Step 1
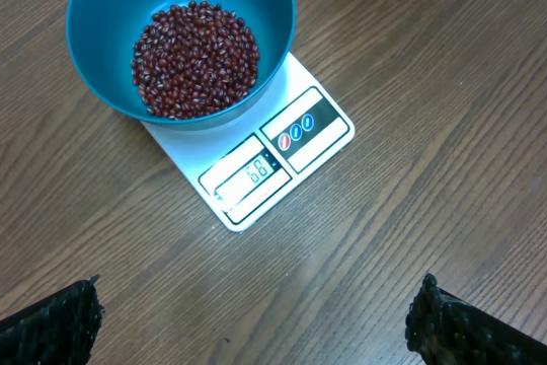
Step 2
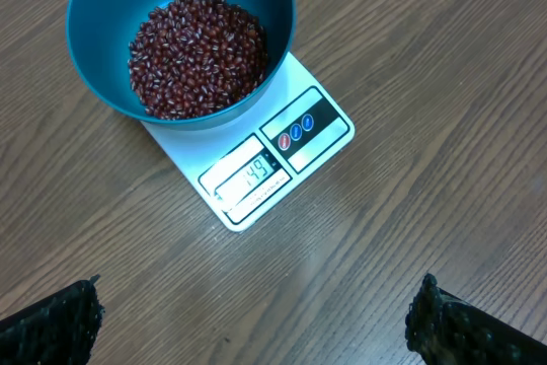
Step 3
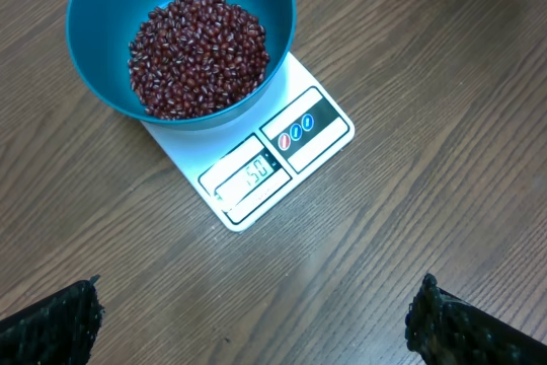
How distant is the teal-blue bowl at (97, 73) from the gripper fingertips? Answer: 9.0 inches.
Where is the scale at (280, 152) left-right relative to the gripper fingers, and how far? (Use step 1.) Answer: Right by 0.7 inches.
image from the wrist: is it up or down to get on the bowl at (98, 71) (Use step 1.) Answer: Up.
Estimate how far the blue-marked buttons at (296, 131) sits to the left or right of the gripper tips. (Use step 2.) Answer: Right by 1.3 inches.
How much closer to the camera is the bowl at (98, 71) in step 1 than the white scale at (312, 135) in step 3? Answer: 2.1 inches.
